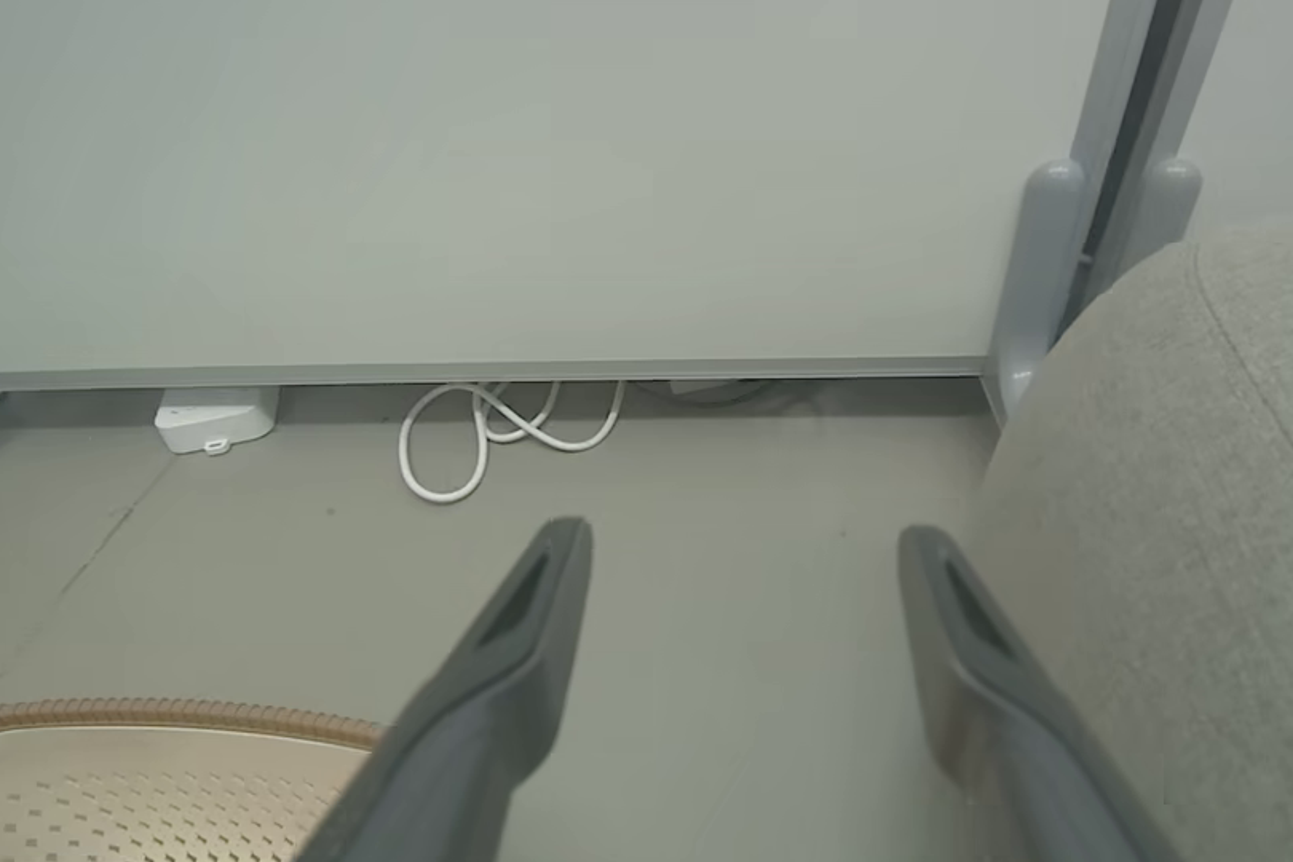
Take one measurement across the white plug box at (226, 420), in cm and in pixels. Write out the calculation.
Actual span ~ 10.1 cm
Endpoints: (154, 422), (275, 419)
Span in pixels = sqrt((275 - 154)**2 + (422 - 419)**2) = 121 px
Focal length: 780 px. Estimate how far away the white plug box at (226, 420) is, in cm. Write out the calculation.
Depth = focal length * actual span / span in pixels = 780 * 10.1 / 121 = 65.1 cm
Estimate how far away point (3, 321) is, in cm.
62.2
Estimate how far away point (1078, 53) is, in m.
0.476
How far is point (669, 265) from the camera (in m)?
0.584
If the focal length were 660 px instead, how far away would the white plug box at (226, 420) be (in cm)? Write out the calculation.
Depth = focal length * actual span / span in pixels = 660 * 10.1 / 121 = 55.1 cm
